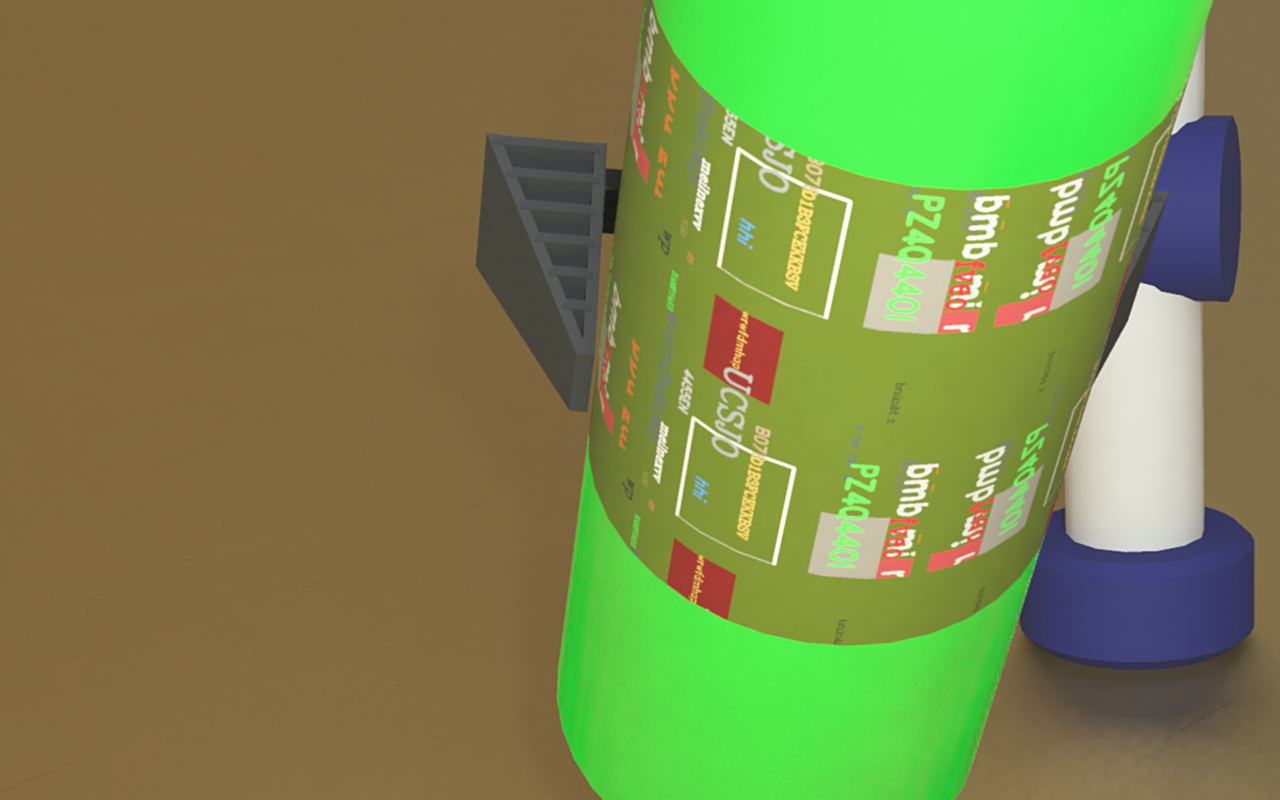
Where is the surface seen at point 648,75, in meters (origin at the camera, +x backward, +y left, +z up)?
(-0.490, -0.001, 0.052)

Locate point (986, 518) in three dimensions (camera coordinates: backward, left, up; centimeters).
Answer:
(-53.0, -6.0, -2.0)

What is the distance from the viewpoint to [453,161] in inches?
72.91

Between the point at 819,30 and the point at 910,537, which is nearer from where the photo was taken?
the point at 819,30

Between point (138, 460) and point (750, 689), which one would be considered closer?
point (750, 689)

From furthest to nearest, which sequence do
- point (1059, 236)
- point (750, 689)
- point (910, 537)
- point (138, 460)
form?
point (138, 460) > point (750, 689) > point (910, 537) > point (1059, 236)

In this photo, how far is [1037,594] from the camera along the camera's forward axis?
97.0 cm

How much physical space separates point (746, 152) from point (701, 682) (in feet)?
0.429

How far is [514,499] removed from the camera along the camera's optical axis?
46.12 inches

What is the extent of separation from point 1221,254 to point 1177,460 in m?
0.070

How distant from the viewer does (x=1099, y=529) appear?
3.160ft

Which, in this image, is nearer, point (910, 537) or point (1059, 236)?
point (1059, 236)

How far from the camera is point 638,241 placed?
0.511 m

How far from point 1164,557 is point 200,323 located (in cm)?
65.4

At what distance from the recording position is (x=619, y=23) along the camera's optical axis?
7.770ft

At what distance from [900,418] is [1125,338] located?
45.5 cm

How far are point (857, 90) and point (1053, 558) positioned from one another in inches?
20.92

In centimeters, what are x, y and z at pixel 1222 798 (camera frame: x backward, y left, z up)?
(-85.8, -16.3, -11.2)

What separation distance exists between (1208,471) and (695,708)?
620mm

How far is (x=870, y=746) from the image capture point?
0.573 m

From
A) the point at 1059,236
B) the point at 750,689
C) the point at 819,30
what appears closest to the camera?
the point at 819,30

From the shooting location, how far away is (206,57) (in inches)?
91.30

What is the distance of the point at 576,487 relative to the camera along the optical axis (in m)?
1.182
